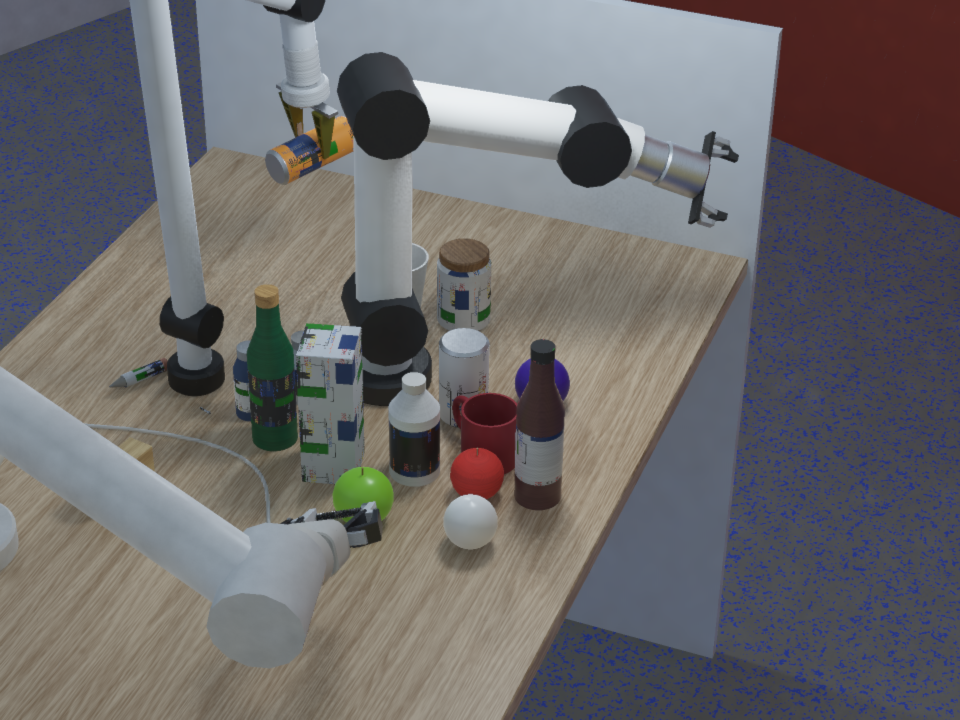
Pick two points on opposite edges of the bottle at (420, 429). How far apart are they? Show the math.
Real span ≈ 6.3 cm
Edge pixels: (389, 429), (439, 429)
Span in the image = 439 - 389 = 50 px
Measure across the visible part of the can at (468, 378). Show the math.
Real span ≈ 6.4 cm
Edge pixels: (439, 378), (488, 378)
Span in the image = 488 - 439 = 49 px
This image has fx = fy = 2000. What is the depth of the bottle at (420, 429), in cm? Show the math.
Depth = focal length × real span / span in the image = 2000 × 6.3 / 50 = 252.0 cm
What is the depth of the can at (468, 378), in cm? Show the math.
Depth = focal length × real span / span in the image = 2000 × 6.4 / 49 = 261.2 cm
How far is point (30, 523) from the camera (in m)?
2.494
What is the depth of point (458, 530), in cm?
242.6
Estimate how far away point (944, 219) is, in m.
4.713
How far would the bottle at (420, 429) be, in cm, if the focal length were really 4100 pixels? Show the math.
Depth = focal length × real span / span in the image = 4100 × 6.3 / 50 = 516.6 cm
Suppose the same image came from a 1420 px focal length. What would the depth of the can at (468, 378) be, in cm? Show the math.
Depth = focal length × real span / span in the image = 1420 × 6.4 / 49 = 185.5 cm
